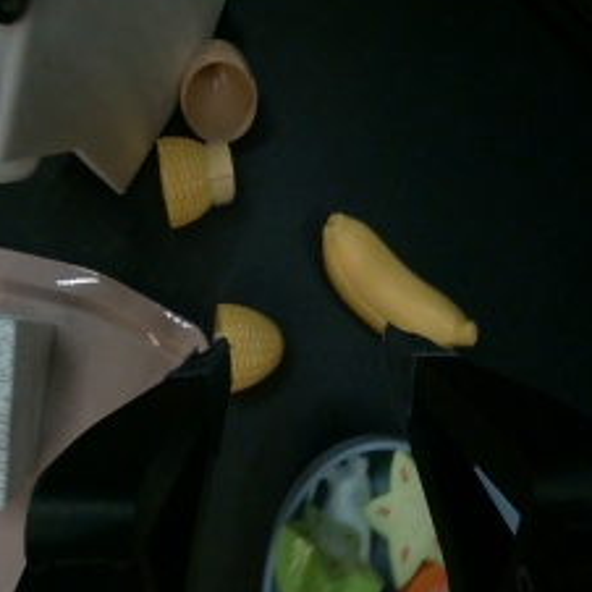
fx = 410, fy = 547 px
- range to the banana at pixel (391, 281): 24.1 centimeters.
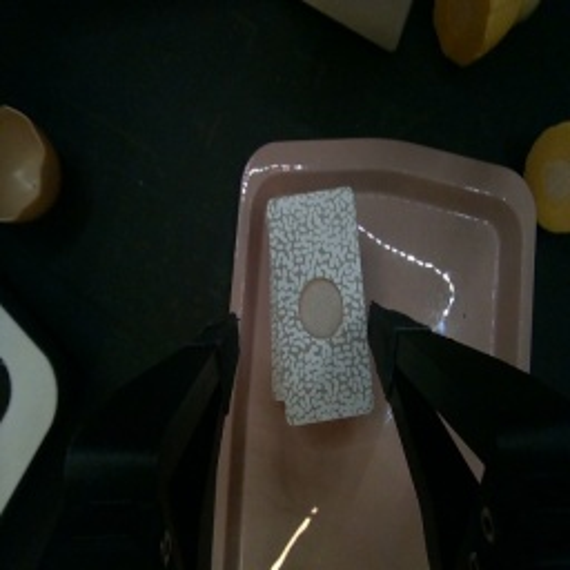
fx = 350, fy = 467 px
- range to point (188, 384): 9.1 centimeters.
